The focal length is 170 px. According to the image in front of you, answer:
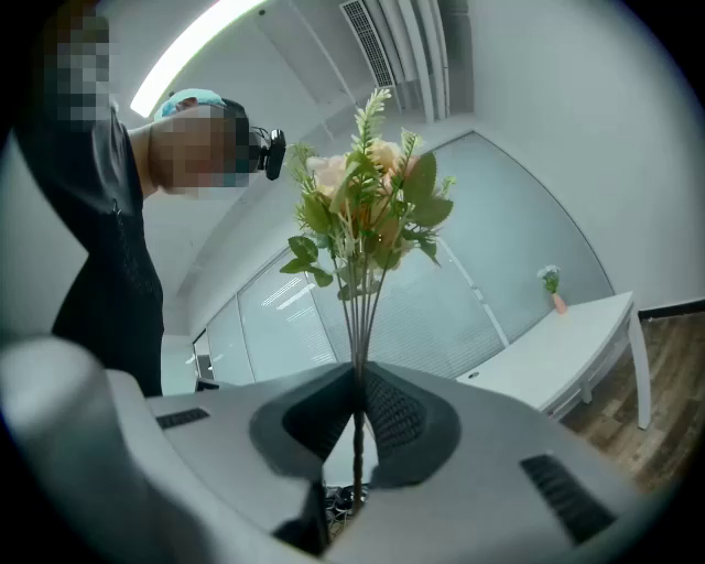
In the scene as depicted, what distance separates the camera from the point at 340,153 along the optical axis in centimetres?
162.8

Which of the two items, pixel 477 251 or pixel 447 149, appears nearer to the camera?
pixel 477 251

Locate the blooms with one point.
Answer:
[366, 199]

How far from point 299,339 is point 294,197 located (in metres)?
1.56

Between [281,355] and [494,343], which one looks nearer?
[494,343]

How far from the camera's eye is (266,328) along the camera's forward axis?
156.3 centimetres

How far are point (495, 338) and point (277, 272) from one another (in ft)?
6.39

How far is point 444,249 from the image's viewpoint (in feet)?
3.56

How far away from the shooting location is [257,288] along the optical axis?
1.75 metres

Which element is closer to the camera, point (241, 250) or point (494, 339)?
point (494, 339)

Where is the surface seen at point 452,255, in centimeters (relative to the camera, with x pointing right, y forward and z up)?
(68.0, 104.9, 17.8)

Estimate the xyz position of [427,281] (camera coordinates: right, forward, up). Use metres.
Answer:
(0.511, 1.094, -0.005)

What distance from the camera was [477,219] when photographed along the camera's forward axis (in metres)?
1.02

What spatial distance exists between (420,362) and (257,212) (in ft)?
8.37

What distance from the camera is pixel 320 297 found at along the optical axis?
1387 mm

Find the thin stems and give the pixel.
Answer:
(360, 332)

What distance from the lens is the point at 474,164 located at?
1.10m

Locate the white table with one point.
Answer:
[562, 347]

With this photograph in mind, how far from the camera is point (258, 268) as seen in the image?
1.76 m

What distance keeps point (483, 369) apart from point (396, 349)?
56.9 centimetres
